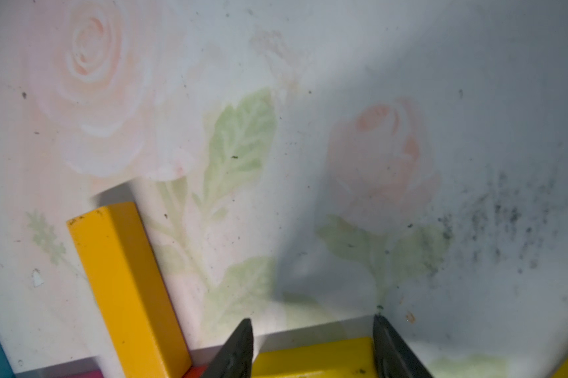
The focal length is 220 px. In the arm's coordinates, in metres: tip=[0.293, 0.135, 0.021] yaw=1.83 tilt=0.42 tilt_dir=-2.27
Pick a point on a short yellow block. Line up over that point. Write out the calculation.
Short yellow block: at (313, 359)
Where the gripper would land: (320, 311)
Gap right in the picture ≈ -0.001 m
Gap up in the picture ≈ -0.016 m
Picture right, in the arm's axes = (cos(yaw), sin(yaw)) = (cos(1.83), sin(1.83)) = (-0.256, 0.967)
Picture up, in the arm's axes = (-sin(yaw), cos(yaw)) = (-0.967, -0.256)
Move = gap right · picture right + gap up · picture up = -0.001 · (-0.256, 0.967) + (-0.016) · (-0.967, -0.256) = (0.016, 0.003) m
Goal = tip + move = (0.293, 0.135) + (0.016, 0.003) = (0.309, 0.138) m
Distance to move = √(0.016² + 0.003²) = 0.016 m
Lined up already (within 0.02 m)? 0.016 < 0.02, so yes
